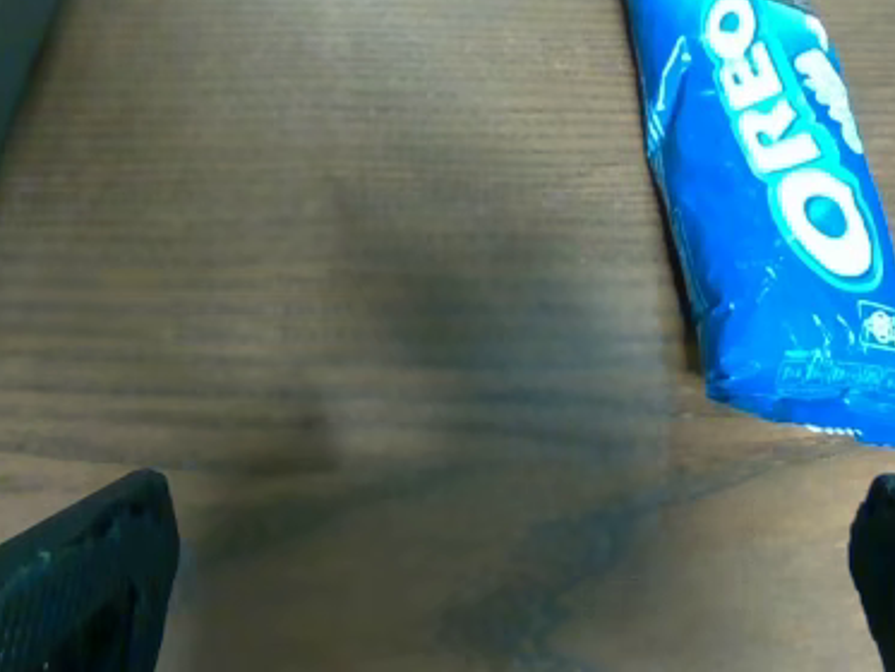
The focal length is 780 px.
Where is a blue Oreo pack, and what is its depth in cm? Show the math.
Position in the image: (778, 224)
Endpoints: (652, 173), (850, 113)
Span in the image = sqrt((850 - 652)^2 + (173 - 113)^2) = 207 px
Real span: about 5.2 cm
Distance from the camera = focal length * real span / span in the image = 780 * 5.2 / 207 = 19.6 cm
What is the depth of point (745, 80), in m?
0.203
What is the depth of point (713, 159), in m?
0.195
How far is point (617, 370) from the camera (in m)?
0.191
